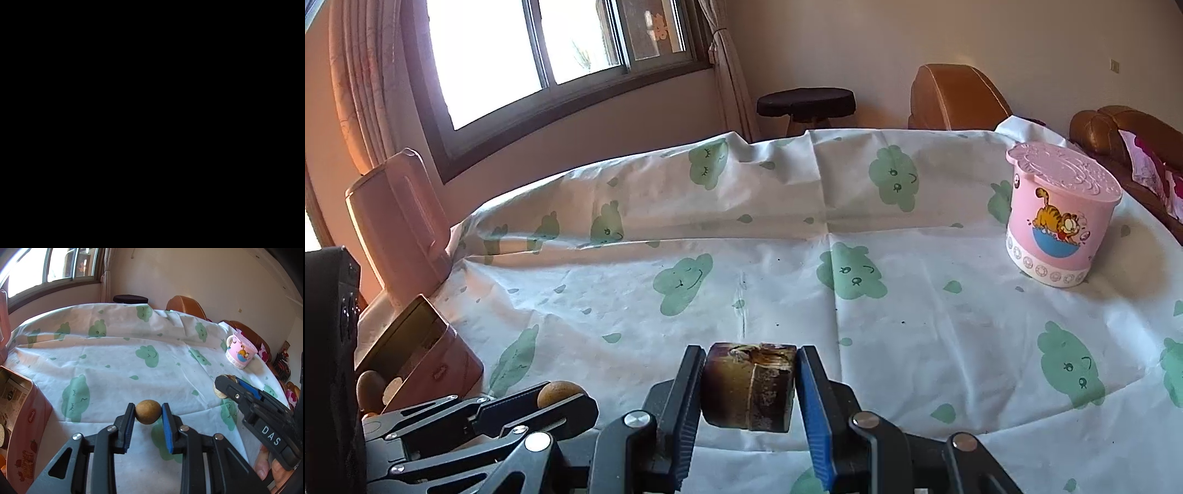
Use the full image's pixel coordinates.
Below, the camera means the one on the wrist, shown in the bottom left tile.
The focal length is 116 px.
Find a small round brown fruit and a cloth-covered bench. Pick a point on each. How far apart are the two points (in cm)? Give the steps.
Small round brown fruit: at (147, 412), depth ≈ 10.5 cm
Cloth-covered bench: at (117, 369), depth ≈ 17.8 cm
Offset across the image ≈ 6.6 cm
Depth offset = 17.8 − 10.5 = 7.3 cm
Straight-line distance = √(offset across the image² + depth offset²) = √(6.6² + 7.3²) = 9.8 cm
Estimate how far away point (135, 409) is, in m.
0.111
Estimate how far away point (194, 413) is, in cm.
14.9
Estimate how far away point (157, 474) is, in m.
0.087
